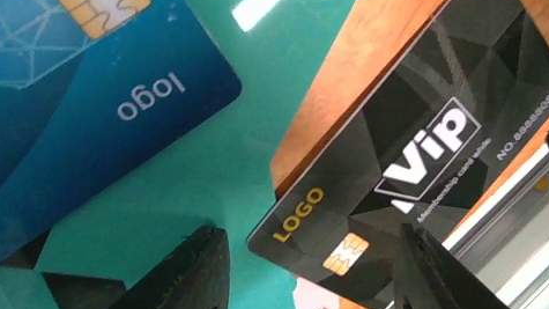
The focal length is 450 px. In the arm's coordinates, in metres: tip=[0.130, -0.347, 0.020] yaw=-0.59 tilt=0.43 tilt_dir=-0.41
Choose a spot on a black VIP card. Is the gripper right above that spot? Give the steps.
Black VIP card: at (428, 129)
Going straight down, the gripper lands at: (294, 223)
Gap right in the picture ≈ 0.036 m
Gap up in the picture ≈ 0.017 m
Picture right, in the arm's axes = (cos(yaw), sin(yaw)) = (cos(-0.59), sin(-0.59)) = (0.831, -0.556)
Picture up, in the arm's axes = (-sin(yaw), cos(yaw)) = (0.556, 0.831)
Move = gap right * picture right + gap up * picture up = 0.036 * (0.831, -0.556) + 0.017 * (0.556, 0.831) = (0.039, -0.006) m
Goal = tip + move = (0.130, -0.347) + (0.039, -0.006) = (0.169, -0.353) m
Distance to move = sqrt(0.039^2 + (-0.006)^2) = 0.039 m
Lined up (within 0.02 m)? 0.039 >= 0.02, so no
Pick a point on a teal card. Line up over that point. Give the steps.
Teal card: at (232, 129)
Going straight down, the gripper lands at: (294, 223)
Gap right in the picture ≈ -0.013 m
Gap up in the picture ≈ 0.026 m
Picture right, in the arm's axes = (cos(yaw), sin(yaw)) = (cos(-0.59), sin(-0.59)) = (0.831, -0.556)
Picture up, in the arm's axes = (-sin(yaw), cos(yaw)) = (0.556, 0.831)
Move = gap right * picture right + gap up * picture up = -0.013 * (0.831, -0.556) + 0.026 * (0.556, 0.831) = (0.004, 0.029) m
Goal = tip + move = (0.130, -0.347) + (0.004, 0.029) = (0.134, -0.318) m
Distance to move = sqrt(0.004^2 + 0.029^2) = 0.029 m
Already lined up (within 0.02 m)? 0.029 >= 0.02, so no
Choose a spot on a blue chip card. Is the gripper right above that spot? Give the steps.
Blue chip card: at (58, 46)
Going straight down, the gripper lands at: (294, 223)
Gap right in the picture ≈ -0.040 m
Gap up in the picture ≈ 0.047 m
Picture right, in the arm's axes = (cos(yaw), sin(yaw)) = (cos(-0.59), sin(-0.59)) = (0.831, -0.556)
Picture up, in the arm's axes = (-sin(yaw), cos(yaw)) = (0.556, 0.831)
Move = gap right * picture right + gap up * picture up = -0.040 * (0.831, -0.556) + 0.047 * (0.556, 0.831) = (-0.007, 0.061) m
Goal = tip + move = (0.130, -0.347) + (-0.007, 0.061) = (0.123, -0.286) m
Distance to move = sqrt((-0.007)^2 + 0.061^2) = 0.061 m
Lined up (within 0.02 m)? 0.061 >= 0.02, so no
